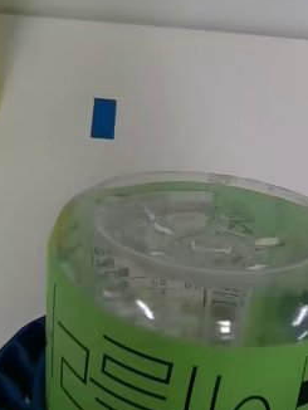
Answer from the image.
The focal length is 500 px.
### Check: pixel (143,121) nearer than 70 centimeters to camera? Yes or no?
Yes

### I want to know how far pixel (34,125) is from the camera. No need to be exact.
40 centimeters

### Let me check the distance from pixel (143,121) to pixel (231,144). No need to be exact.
8 centimeters

